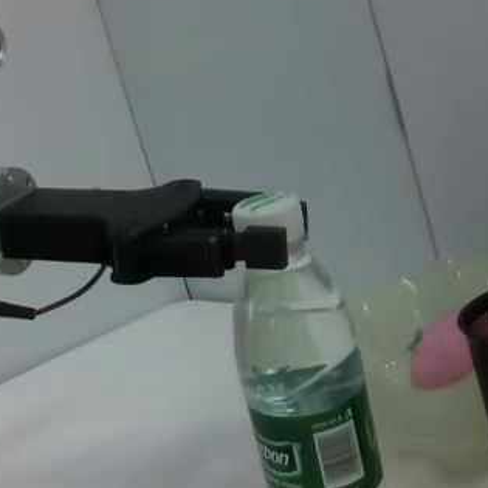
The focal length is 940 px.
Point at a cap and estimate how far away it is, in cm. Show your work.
Location: (273, 208)
Edge pixels: (233, 218), (302, 218)
Span in pixels = 302 − 233 = 69 px
Physical span ≈ 3.4 cm
Depth = focal length × physical span ÷ span in pixels = 940 × 3.4 ÷ 69 = 46.3 cm
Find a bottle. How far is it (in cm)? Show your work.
Location: (296, 350)
Edge pixels: (245, 390), (361, 364)
Span in pixels = √((361 − 245)² + (390 − 364)²) = 119 px
Physical span ≈ 5.9 cm
Depth = focal length × physical span ÷ span in pixels = 940 × 5.9 ÷ 119 = 46.6 cm
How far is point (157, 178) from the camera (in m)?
1.039
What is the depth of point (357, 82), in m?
0.737
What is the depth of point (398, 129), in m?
0.717
